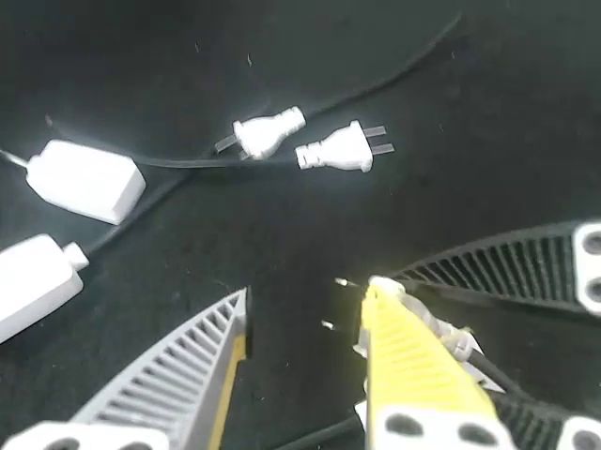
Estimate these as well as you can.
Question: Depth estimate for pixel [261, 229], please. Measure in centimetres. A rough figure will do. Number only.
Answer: 21

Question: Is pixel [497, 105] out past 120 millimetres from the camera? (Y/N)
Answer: Y

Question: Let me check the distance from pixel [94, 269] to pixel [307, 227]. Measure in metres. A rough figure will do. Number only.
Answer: 0.10

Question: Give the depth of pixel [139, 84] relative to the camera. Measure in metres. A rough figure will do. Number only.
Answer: 0.25

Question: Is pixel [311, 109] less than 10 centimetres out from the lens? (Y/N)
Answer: N

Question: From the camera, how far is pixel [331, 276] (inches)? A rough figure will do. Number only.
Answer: 8

